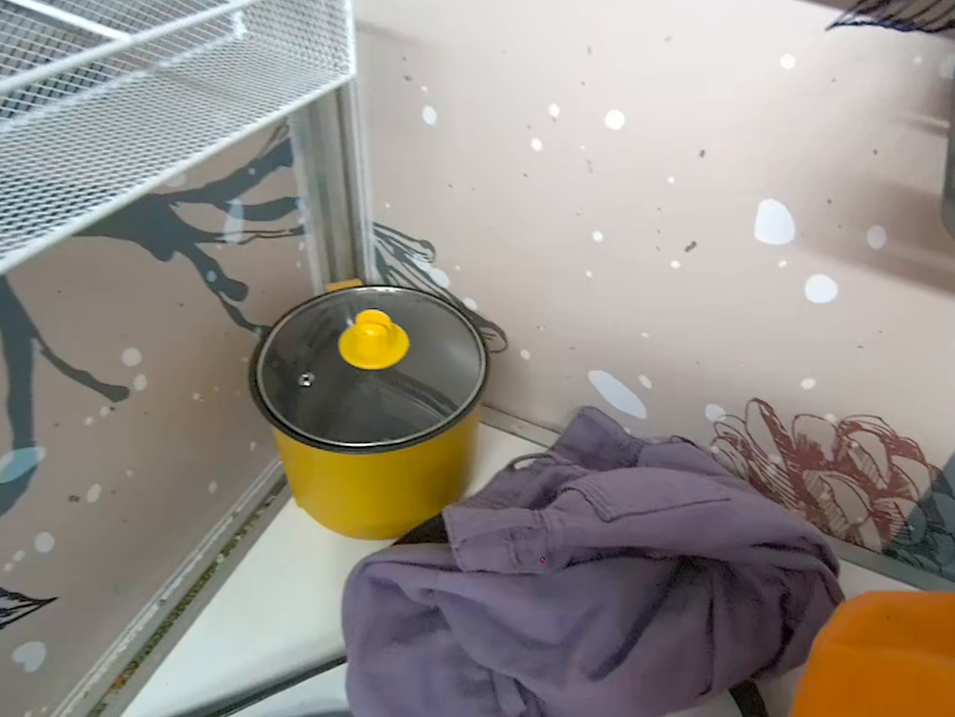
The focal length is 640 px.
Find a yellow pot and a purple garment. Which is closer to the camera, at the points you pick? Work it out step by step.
Yellow pot: pixel (373, 361), depth ≈ 45.9 cm
Purple garment: pixel (620, 582), depth ≈ 40.3 cm
Comparison: 40.3 < 45.9
Closer: purple garment
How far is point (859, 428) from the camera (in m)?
0.542
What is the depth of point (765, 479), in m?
0.605
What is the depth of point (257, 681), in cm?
43.5
